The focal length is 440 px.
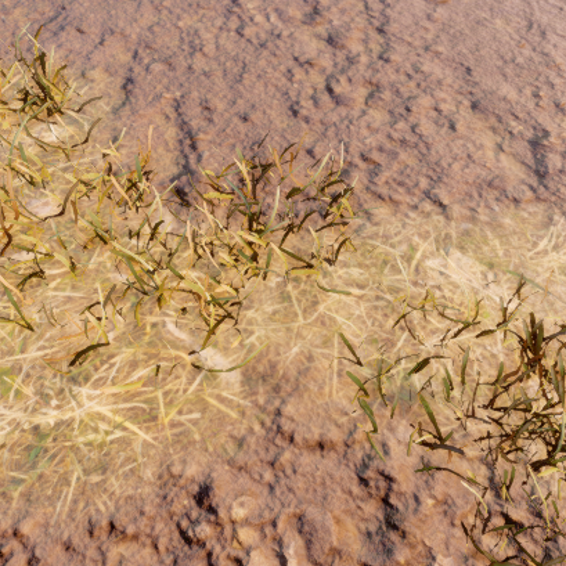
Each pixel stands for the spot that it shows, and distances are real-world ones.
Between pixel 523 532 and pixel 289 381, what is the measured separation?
4.58 feet

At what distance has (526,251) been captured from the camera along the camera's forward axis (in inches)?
124

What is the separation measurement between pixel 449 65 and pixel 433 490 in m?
4.16

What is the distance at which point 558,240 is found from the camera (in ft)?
10.5

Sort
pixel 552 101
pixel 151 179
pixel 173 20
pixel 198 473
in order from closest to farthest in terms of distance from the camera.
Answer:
pixel 198 473 < pixel 151 179 < pixel 552 101 < pixel 173 20

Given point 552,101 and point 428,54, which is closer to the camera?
point 552,101

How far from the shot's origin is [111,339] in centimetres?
268

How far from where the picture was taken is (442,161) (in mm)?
3783

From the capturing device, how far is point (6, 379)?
2.47 metres

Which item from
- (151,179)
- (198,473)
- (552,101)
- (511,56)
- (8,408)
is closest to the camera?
(198,473)

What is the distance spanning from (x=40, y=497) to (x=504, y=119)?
446 cm

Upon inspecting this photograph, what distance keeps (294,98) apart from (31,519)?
3795mm

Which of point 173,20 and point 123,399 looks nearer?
point 123,399

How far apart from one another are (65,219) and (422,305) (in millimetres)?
2569

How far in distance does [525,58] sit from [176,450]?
4975 millimetres

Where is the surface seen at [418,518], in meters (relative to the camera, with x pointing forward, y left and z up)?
(1.96, -0.65, -1.12)

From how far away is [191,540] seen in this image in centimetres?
190

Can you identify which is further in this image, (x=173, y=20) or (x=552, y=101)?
(x=173, y=20)

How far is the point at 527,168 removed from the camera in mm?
3674

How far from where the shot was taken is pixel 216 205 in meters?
3.52

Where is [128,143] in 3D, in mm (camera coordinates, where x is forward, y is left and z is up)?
(3969, 1256, 1137)

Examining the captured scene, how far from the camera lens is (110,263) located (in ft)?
10.2

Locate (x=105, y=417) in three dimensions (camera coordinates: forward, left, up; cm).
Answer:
(232, 89, -70)
